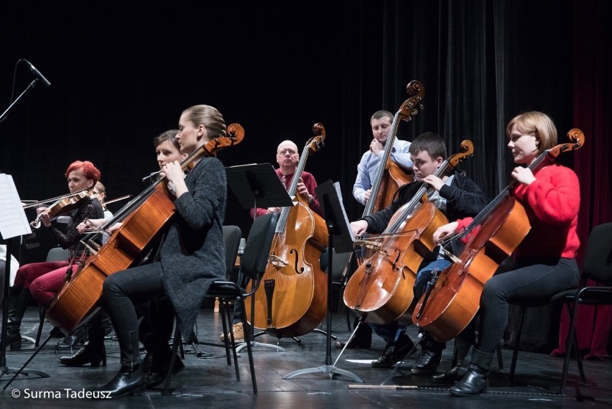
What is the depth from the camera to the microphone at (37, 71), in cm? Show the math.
Opposite edges: (23, 59), (50, 85)
Physical size across the view ≈ 19.9 cm
Apparent size = sqrt((50 - 23)^2 + (85 - 59)^2) = 37 px
Focal length ≈ 690 px
Distance from the camera = focal length * physical size / apparent size = 690 * 19.9 / 37 = 371.1 cm
